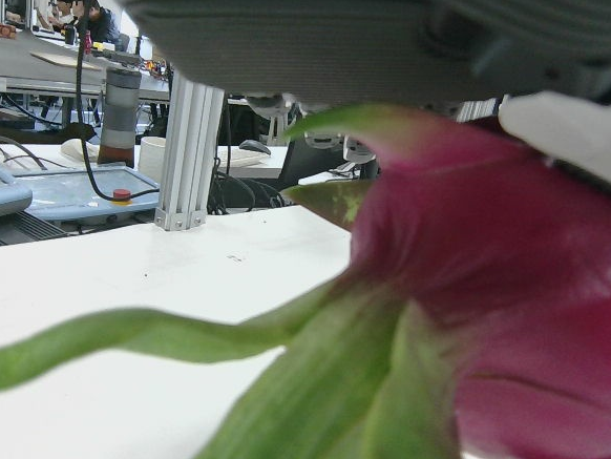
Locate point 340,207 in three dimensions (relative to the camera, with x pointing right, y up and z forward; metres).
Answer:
(0.011, 0.007, 0.149)

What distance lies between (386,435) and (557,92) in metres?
0.07

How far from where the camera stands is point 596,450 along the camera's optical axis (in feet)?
0.32

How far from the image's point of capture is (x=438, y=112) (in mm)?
104

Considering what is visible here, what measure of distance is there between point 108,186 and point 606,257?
93.9cm

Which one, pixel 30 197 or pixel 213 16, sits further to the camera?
pixel 30 197

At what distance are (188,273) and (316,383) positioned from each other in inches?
19.35

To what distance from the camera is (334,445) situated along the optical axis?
3.53 inches

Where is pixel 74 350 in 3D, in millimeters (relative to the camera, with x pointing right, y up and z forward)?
(-65, -34, 138)

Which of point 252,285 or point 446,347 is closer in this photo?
point 446,347

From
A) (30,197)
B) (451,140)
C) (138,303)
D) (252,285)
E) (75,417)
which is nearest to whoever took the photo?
(451,140)

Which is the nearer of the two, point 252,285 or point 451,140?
point 451,140

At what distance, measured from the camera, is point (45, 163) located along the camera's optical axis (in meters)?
1.04

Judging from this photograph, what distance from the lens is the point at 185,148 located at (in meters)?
0.63

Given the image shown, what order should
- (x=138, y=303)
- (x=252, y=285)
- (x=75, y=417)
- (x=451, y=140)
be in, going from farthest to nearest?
(x=252, y=285), (x=138, y=303), (x=75, y=417), (x=451, y=140)

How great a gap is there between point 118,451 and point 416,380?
0.29 metres

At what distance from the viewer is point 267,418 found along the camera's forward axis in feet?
0.30

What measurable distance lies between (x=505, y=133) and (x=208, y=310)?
439 millimetres

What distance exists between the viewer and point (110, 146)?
3.633 feet

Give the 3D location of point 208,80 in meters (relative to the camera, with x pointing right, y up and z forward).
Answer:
(-0.019, 0.029, 0.096)

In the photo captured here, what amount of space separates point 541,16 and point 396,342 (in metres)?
0.06

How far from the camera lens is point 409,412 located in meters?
0.09

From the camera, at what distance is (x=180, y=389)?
385 mm
